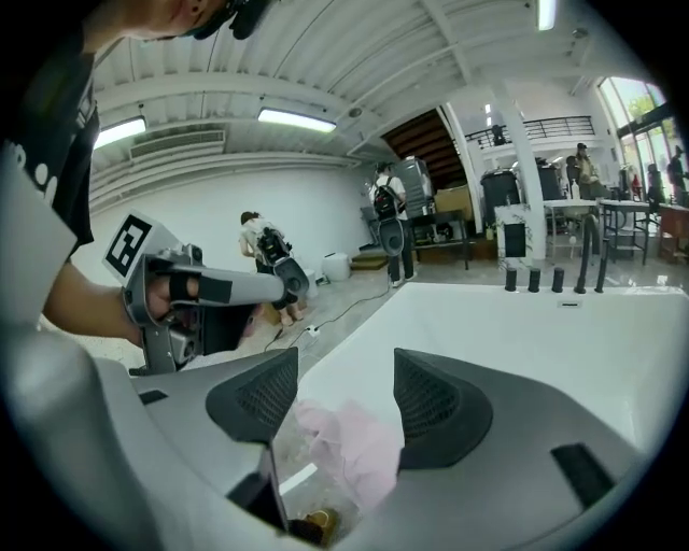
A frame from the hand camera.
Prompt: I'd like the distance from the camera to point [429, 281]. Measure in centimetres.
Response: Roughly 204.6 cm

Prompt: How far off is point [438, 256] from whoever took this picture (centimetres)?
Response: Roughly 260.3 cm

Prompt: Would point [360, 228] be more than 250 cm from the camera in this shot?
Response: Yes

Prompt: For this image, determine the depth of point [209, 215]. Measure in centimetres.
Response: Roughly 204.2 cm

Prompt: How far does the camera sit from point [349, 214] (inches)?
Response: Roughly 154.4 in

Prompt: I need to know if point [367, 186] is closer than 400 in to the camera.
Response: Yes

